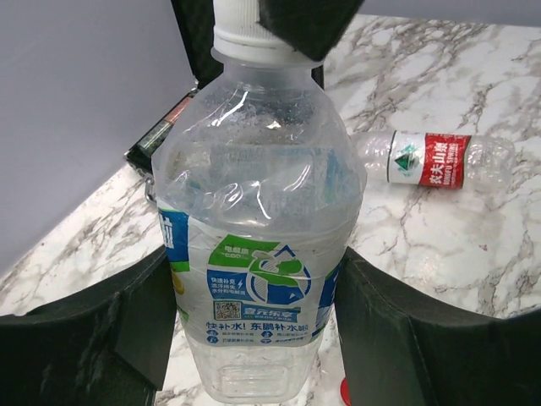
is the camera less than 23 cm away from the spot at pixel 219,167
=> yes
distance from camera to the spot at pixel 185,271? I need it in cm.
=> Roughly 11.3 cm from the viewpoint.
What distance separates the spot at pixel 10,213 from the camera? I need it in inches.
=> Roughly 21.8 in from the viewpoint.
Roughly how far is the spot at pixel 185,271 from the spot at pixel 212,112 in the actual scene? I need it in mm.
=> 54 mm
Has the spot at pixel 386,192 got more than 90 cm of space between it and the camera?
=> no
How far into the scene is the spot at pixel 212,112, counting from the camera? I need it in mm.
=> The camera is 104 mm from the spot at pixel 212,112.
